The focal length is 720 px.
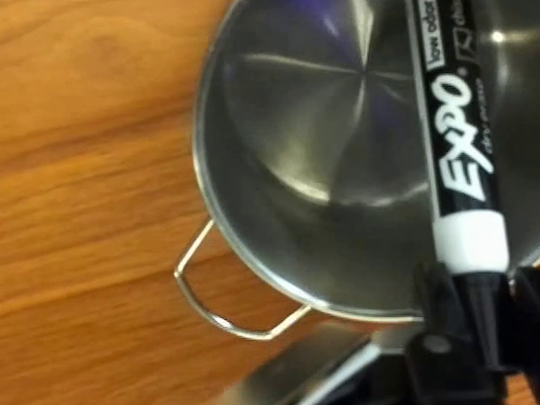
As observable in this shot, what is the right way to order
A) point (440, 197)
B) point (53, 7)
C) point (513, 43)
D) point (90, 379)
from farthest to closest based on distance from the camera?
point (90, 379) → point (53, 7) → point (513, 43) → point (440, 197)

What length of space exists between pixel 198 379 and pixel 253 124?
0.101 m

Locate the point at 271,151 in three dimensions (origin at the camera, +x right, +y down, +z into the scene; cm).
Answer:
(0.1, -1.5, 22.4)

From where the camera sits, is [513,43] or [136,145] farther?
[136,145]

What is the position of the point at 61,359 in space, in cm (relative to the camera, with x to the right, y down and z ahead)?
(-7.1, 5.4, 26.1)

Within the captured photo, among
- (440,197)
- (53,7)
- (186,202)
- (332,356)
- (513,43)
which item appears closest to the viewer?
(332,356)

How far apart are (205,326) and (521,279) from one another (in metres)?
0.133

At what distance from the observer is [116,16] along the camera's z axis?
0.720ft

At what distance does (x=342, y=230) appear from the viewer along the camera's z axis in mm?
222

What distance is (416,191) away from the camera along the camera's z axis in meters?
0.229

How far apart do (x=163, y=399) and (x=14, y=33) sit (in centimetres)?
13.3

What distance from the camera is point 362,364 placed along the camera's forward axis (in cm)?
12.2

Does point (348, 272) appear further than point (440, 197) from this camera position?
Yes

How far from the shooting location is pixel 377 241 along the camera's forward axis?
21.9cm

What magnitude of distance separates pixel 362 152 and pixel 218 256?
2.40 inches

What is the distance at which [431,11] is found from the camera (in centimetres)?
17.2

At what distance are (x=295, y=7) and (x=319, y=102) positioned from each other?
0.095 ft

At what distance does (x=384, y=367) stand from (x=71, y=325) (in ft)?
0.514

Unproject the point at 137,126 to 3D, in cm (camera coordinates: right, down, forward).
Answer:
(-4.0, -2.3, 23.1)

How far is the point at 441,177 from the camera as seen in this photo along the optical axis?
16.4 centimetres

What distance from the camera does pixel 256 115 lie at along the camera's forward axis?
220mm

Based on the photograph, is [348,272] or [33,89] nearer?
[348,272]

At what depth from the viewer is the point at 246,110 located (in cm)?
21.8
